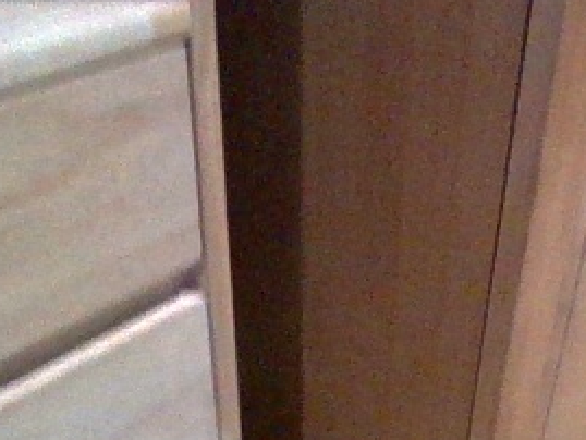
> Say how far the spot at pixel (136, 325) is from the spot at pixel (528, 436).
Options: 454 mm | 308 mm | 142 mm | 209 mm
308 mm
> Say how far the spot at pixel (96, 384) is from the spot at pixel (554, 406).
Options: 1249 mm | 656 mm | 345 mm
345 mm
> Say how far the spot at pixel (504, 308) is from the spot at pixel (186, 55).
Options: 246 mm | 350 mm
246 mm
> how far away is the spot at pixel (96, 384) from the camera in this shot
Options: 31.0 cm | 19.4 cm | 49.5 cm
49.5 cm
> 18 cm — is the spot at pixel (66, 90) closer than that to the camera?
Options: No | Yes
No
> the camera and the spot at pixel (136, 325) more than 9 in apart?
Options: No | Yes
Yes
